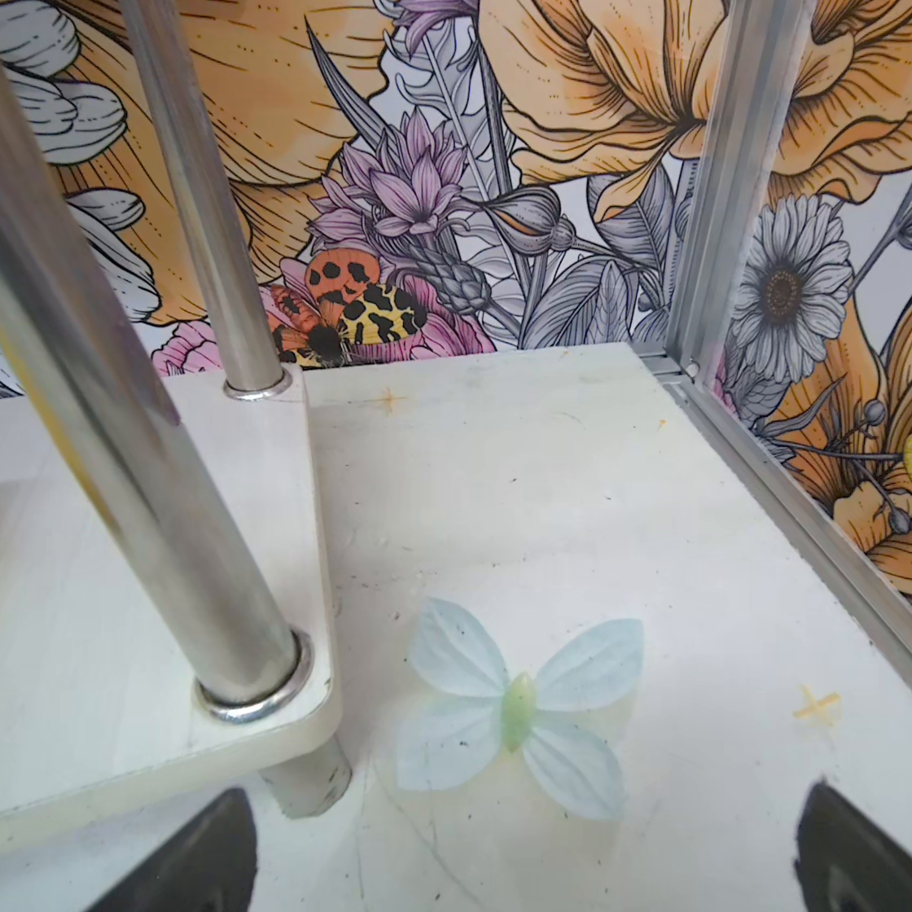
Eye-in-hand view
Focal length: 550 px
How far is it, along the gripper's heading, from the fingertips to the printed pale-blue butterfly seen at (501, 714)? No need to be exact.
Approx. 0.10 metres.

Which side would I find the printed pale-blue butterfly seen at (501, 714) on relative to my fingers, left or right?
Left.

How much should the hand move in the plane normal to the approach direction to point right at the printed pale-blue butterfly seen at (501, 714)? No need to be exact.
Left: 0.01 metres; down: 0.09 metres.

